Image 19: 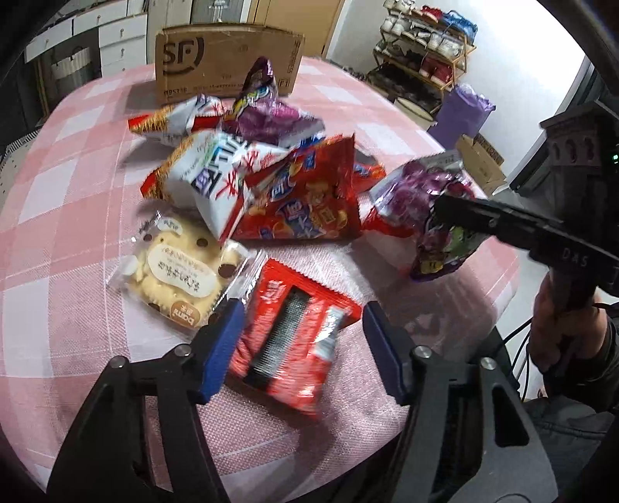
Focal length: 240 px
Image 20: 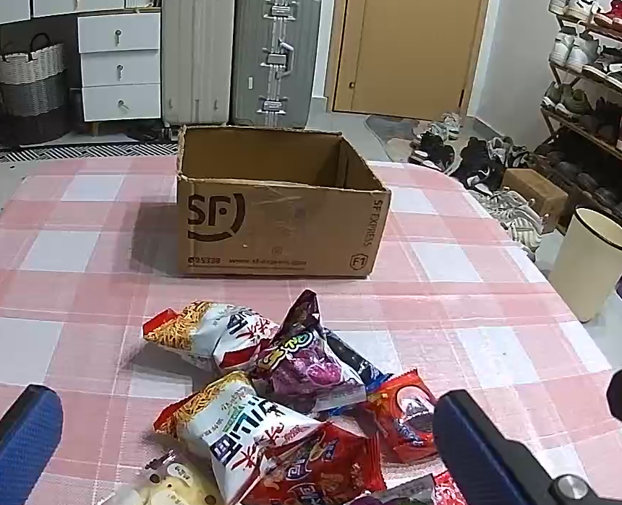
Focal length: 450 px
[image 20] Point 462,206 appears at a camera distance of 70.9 cm.
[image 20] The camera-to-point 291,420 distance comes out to 27.5 cm.
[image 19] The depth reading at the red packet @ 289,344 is 11.2 cm.
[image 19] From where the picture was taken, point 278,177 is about 15.3 cm away.
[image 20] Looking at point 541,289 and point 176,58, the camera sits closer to point 541,289.
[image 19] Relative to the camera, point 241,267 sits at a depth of 14.6 cm.
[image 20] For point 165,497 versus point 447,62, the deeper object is point 447,62.
